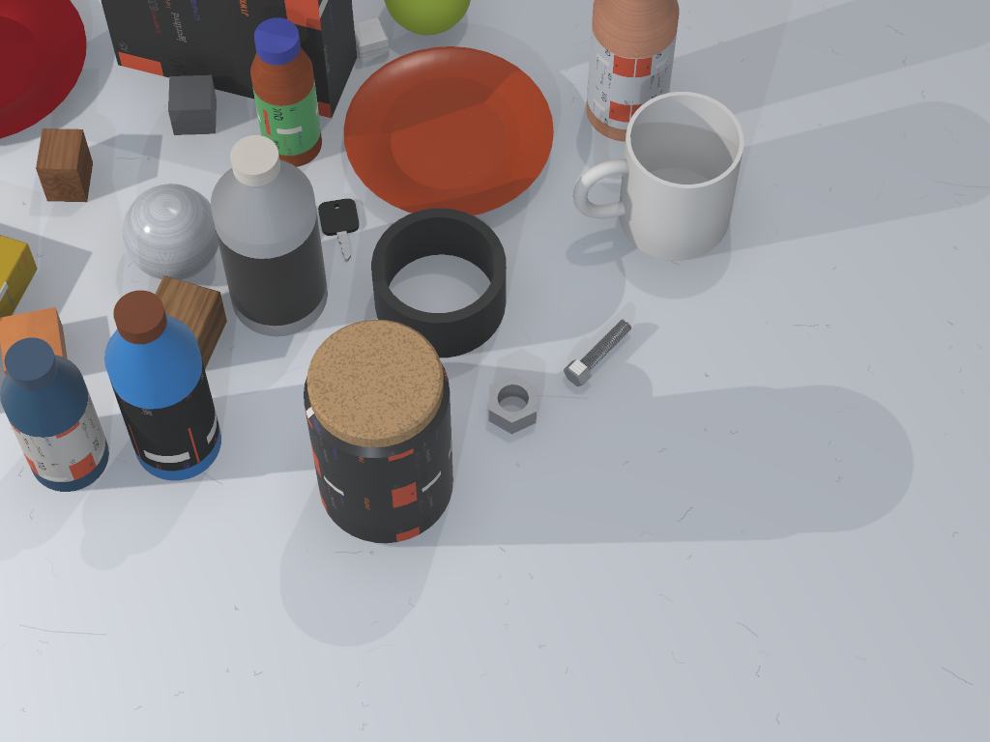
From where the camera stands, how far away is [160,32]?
1.45 metres

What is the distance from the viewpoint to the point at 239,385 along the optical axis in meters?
1.37

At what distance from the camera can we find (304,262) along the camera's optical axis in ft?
4.35

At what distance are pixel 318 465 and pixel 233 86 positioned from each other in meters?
0.36

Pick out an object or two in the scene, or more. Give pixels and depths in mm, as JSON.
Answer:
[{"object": "block", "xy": [370, 40], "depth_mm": 1485}]

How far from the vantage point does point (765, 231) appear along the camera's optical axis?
1432 mm

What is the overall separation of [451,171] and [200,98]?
0.614 feet

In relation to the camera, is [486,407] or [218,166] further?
[218,166]

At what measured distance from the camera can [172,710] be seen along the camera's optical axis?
4.137 feet

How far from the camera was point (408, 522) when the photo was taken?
1288mm

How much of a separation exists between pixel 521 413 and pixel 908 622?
285 mm

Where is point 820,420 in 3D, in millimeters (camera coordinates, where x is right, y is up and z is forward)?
(219, -34, 1359)

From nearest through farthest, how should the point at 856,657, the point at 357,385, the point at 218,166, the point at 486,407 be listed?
the point at 357,385 < the point at 856,657 < the point at 486,407 < the point at 218,166

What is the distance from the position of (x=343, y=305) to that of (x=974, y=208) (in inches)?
17.88

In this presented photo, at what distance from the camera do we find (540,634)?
4.217ft

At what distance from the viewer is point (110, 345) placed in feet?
4.05

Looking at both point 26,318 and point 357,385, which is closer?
point 357,385

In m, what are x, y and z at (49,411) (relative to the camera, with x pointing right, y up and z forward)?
(-0.275, -0.025, 1.247)
